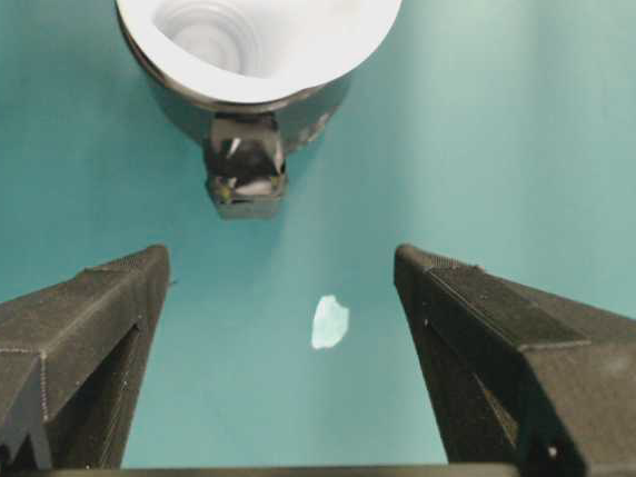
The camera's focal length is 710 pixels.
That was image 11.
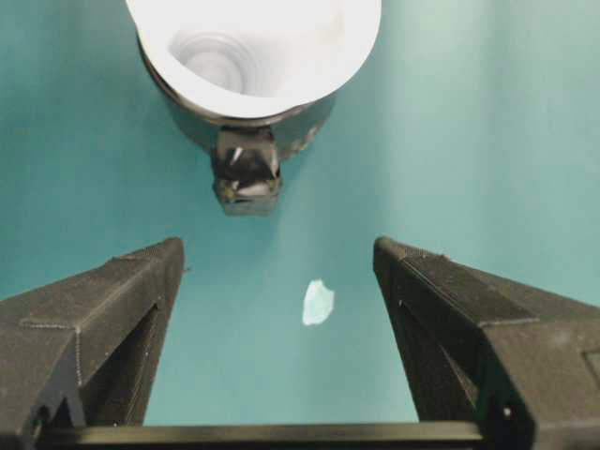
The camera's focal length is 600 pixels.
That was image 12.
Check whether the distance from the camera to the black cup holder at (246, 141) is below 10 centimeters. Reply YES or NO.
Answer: NO
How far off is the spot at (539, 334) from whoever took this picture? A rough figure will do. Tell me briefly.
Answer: The spot at (539, 334) sits 9 centimeters from the camera.
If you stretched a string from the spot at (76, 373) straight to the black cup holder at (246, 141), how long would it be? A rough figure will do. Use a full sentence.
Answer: The vector from the spot at (76, 373) to the black cup holder at (246, 141) has a length of 11 centimeters.
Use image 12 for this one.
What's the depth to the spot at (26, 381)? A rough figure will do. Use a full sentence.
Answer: As far as I can tell, the spot at (26, 381) is 9 centimeters from the camera.
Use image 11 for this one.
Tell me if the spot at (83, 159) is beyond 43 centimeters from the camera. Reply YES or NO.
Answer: NO
